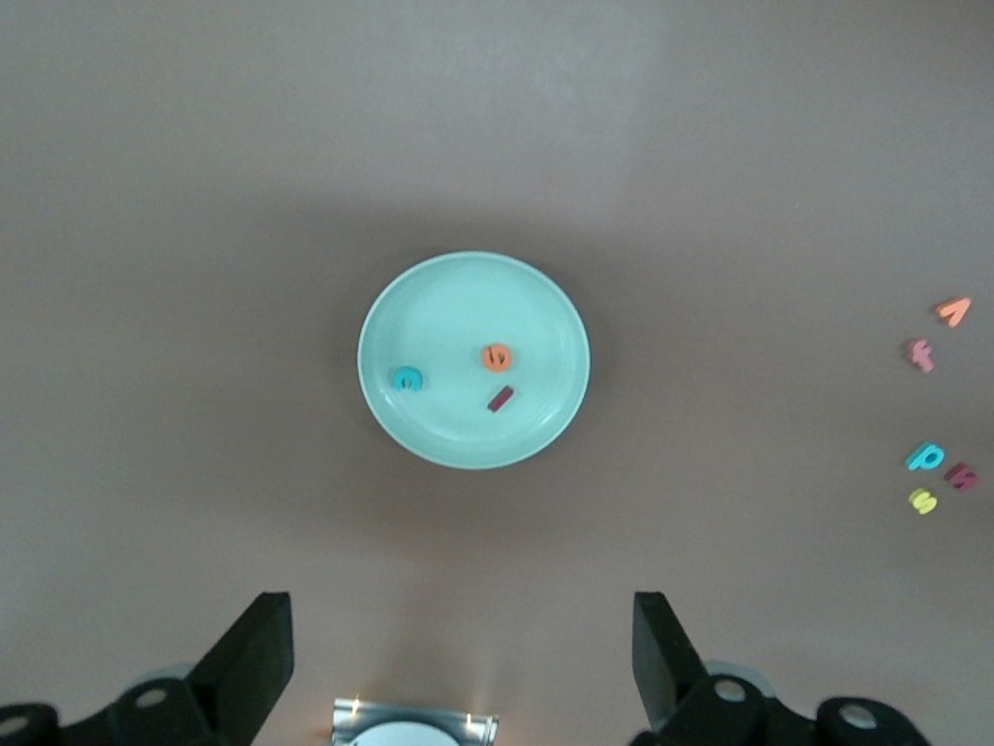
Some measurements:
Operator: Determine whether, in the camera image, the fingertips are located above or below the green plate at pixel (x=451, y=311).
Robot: below
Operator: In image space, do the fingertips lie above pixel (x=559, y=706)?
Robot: yes
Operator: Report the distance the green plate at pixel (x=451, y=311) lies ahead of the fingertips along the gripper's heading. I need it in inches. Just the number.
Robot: 14.3
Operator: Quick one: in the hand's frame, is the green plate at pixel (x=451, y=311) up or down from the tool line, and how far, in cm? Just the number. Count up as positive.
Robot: 8.9
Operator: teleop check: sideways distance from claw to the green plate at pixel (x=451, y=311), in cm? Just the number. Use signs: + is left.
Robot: 3.4
